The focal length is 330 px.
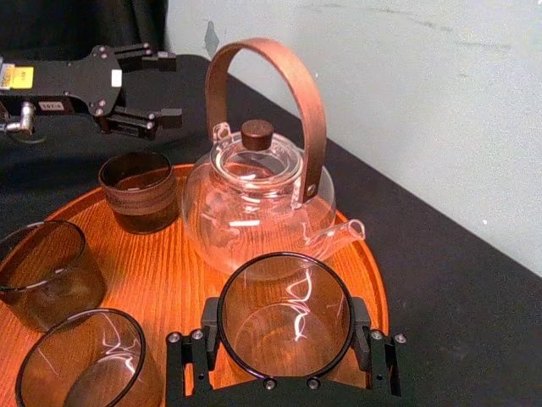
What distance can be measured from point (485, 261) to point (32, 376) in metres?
0.378

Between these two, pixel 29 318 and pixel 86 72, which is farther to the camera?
pixel 86 72

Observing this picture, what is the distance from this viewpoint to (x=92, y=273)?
0.262 m

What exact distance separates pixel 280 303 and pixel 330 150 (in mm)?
314

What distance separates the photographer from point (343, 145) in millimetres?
494

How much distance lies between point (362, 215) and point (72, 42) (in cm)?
87.1

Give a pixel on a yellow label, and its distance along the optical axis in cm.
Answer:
(16, 76), 28.4 cm

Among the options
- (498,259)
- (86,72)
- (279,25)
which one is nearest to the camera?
(86,72)

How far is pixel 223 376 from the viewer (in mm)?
237

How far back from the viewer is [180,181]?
400 mm

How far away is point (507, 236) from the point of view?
340mm

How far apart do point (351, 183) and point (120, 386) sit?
32.1cm

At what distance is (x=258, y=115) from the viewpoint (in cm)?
55.5

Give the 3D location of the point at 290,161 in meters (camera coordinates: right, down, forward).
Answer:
(0.014, -0.039, 0.278)

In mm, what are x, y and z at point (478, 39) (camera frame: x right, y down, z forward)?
(187, -154, 301)

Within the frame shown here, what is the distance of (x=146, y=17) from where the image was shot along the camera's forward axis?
2.774 ft

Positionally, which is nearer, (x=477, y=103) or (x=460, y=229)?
(x=477, y=103)

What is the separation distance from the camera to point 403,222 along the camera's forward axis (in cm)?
37.0
